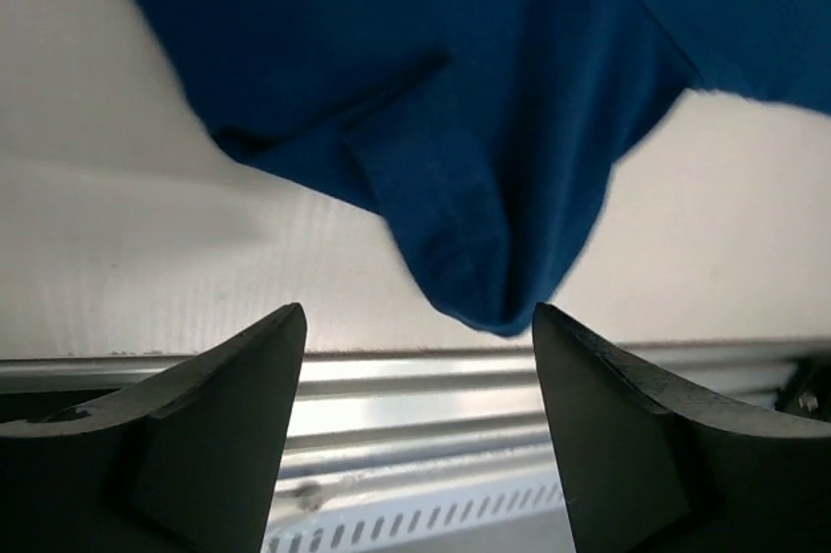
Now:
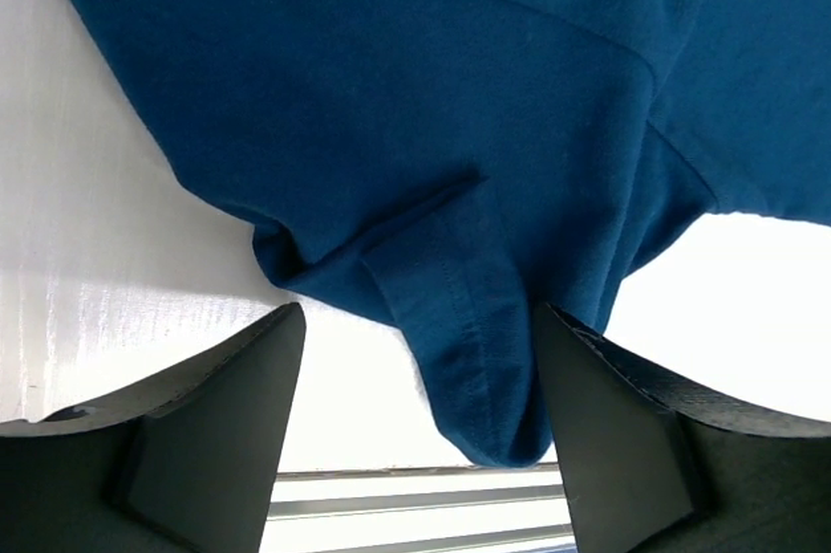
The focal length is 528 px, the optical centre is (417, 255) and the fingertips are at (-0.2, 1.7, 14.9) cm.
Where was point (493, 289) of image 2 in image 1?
[464, 169]
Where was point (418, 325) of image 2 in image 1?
[397, 210]
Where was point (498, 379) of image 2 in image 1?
[480, 255]
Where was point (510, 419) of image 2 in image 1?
[495, 288]
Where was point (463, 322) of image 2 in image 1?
[441, 205]
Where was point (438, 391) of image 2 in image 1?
[425, 277]
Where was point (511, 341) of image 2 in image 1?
[488, 218]
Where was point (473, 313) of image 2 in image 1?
[449, 195]
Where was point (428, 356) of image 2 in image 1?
[410, 243]
